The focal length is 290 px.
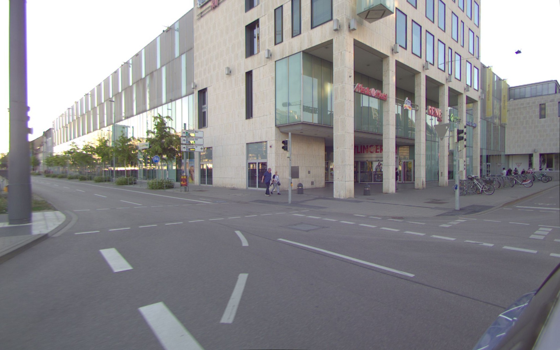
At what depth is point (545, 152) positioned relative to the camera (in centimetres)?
5359

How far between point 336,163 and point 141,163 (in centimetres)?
3170

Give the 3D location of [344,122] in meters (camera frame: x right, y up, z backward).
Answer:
(3.90, 2.75, -16.71)

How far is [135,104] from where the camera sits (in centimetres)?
4123

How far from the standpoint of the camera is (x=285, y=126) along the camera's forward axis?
808 inches

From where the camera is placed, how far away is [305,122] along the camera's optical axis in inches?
761

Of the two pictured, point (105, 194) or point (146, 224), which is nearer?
point (146, 224)

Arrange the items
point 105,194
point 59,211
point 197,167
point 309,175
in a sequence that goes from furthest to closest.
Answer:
point 197,167 → point 309,175 → point 105,194 → point 59,211

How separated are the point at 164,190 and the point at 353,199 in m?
15.6

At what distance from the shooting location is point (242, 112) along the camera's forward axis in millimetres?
23414

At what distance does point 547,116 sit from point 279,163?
2232 inches

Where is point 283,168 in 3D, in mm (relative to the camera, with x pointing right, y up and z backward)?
(507, 222, -21262)

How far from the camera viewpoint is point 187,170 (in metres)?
30.7

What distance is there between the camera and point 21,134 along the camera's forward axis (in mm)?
7775

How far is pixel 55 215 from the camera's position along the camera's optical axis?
9.19m

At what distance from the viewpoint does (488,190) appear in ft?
61.6

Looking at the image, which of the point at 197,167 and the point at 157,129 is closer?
the point at 157,129

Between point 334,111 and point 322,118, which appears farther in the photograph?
point 322,118

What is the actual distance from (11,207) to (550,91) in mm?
74280

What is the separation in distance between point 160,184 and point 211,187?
5054mm

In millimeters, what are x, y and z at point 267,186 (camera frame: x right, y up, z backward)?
(-558, -904, -18264)

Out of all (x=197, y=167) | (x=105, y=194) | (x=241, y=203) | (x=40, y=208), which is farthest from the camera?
(x=197, y=167)

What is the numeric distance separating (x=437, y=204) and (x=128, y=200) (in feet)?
50.7
